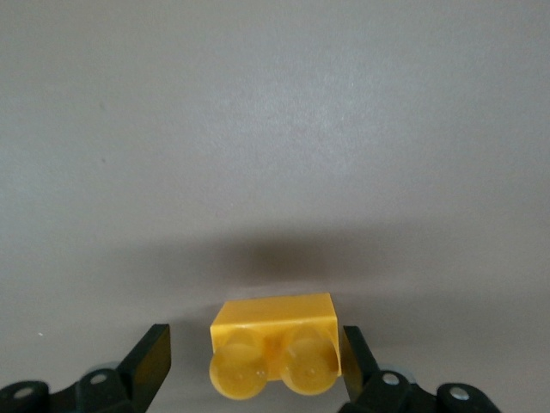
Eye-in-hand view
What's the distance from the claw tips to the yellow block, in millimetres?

12 mm.

